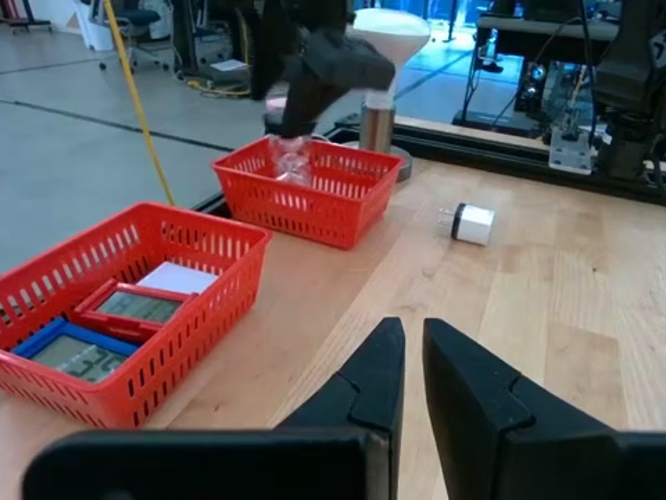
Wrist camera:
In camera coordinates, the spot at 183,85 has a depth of 4.27m.
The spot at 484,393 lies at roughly 0.07m from the camera.
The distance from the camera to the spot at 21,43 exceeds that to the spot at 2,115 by 1.96m.
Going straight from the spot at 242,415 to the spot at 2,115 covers 4.05m.
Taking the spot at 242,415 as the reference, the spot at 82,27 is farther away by 5.09m.
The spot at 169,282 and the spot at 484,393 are 0.28m apart.
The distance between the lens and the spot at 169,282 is 0.32m.
